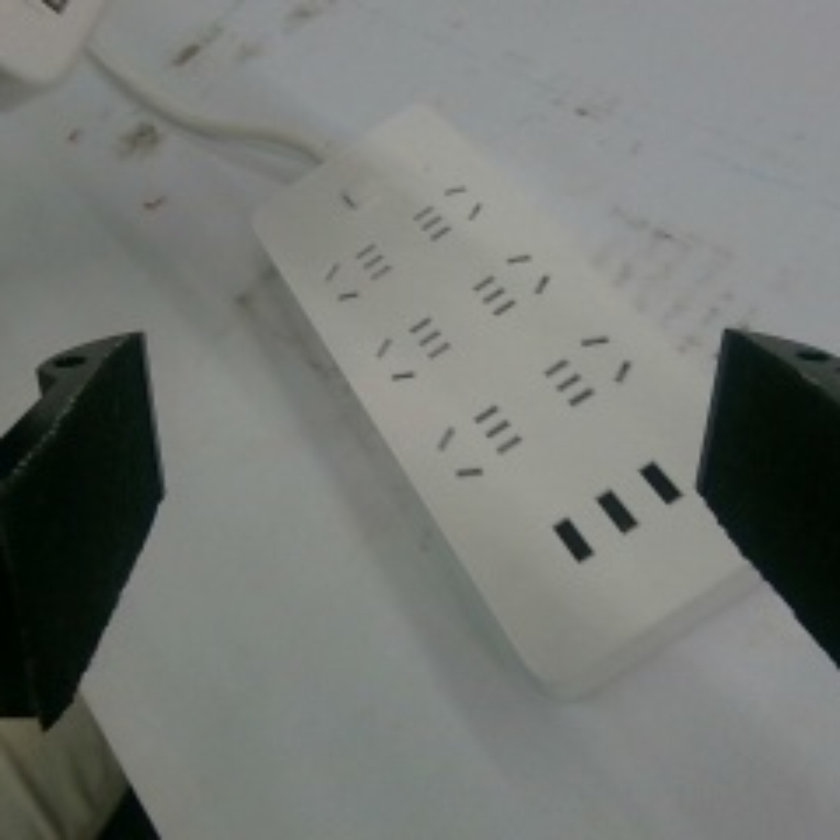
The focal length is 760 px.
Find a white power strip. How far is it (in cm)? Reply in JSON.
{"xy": [526, 393], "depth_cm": 22.6}
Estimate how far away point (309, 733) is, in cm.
23.3
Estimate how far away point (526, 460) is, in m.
0.216
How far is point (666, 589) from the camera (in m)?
0.187
